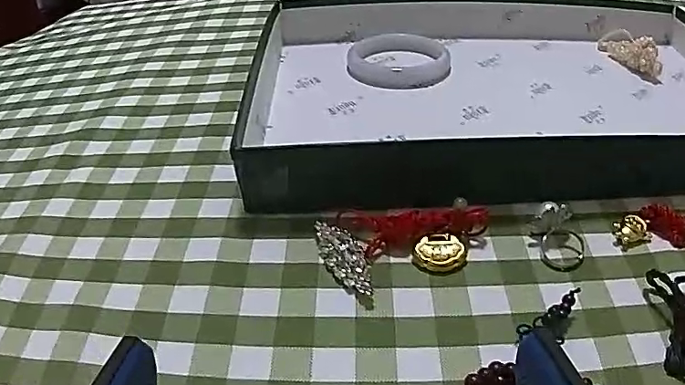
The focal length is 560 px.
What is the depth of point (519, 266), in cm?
21.7
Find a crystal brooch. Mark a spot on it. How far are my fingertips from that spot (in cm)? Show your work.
Where the fingertips would meet: at (337, 343), depth ≈ 13.1 cm
Crystal brooch: at (346, 267), depth ≈ 21.5 cm
Ahead = object depth − fingertip depth = 21.5 − 13.1 = 8.4 cm
Right of the fingertips ≈ 0.3 cm
Down from the fingertips ≈ -0.8 cm
Total distance = √(ahead² + right² + down²) = √(8.4² + 0.3² + (-0.8)²) = 8.4 cm
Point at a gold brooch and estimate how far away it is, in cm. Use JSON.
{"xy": [631, 55], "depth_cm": 35.6}
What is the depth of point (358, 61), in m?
0.354
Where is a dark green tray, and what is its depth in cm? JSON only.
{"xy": [531, 181], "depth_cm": 23.9}
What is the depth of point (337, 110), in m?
0.322
